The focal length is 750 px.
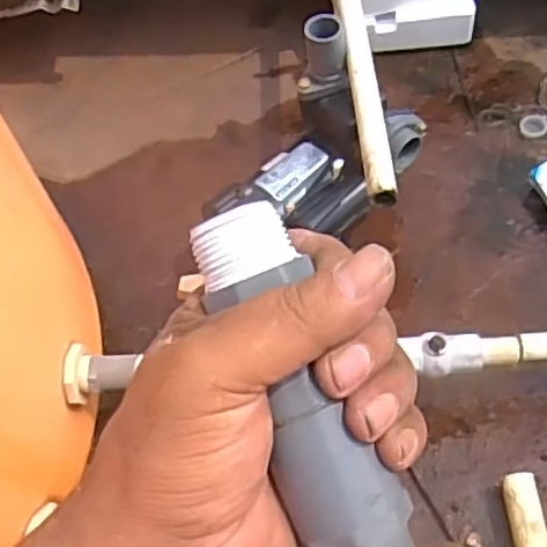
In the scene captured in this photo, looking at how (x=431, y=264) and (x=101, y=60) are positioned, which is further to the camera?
(x=101, y=60)

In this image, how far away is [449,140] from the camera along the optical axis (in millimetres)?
995

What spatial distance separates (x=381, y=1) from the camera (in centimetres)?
103.0

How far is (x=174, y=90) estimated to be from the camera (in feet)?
3.551

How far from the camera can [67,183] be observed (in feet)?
3.360

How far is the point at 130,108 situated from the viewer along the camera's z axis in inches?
42.43

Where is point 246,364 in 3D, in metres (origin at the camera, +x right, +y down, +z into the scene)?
(-0.008, 0.027, 0.222)

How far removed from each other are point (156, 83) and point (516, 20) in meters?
0.577

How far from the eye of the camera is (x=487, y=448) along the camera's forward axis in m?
0.765

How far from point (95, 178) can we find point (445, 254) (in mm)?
483

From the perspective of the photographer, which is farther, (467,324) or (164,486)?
(467,324)

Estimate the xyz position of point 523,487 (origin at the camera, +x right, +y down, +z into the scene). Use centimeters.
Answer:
(23.8, 20.3, 70.5)

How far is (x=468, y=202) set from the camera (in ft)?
3.027

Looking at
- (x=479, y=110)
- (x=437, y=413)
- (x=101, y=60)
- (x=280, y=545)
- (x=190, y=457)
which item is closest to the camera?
(x=190, y=457)

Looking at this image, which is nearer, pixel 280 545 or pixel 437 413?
pixel 280 545

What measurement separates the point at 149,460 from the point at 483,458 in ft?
2.001

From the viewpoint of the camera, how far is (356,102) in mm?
713

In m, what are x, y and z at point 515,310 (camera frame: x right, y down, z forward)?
(0.274, 0.042, 0.831)

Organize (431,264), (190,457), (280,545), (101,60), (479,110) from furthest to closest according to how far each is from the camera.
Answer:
(101,60) > (479,110) > (431,264) > (280,545) > (190,457)

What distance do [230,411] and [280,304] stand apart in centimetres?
3.4

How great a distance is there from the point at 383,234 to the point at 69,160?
0.448 metres

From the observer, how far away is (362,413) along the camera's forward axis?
9.45 inches

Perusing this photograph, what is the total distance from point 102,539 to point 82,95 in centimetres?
95.9
